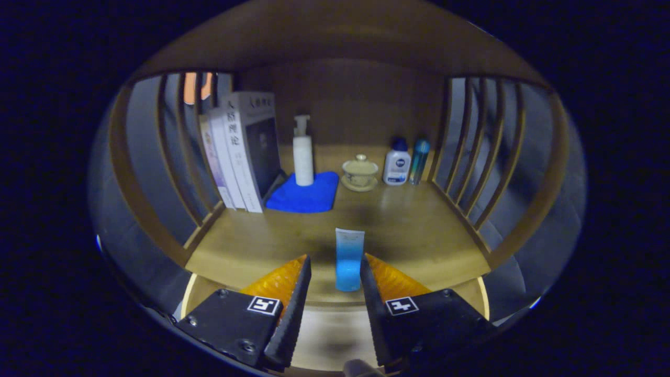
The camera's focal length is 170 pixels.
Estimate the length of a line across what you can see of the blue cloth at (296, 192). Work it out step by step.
Real size ≈ 13.3 cm
Endpoints: (274, 192), (335, 192)
Size in pixels = 335 − 274 = 61 px
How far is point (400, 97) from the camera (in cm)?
31.6
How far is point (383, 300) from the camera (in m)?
0.07
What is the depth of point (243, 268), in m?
0.20
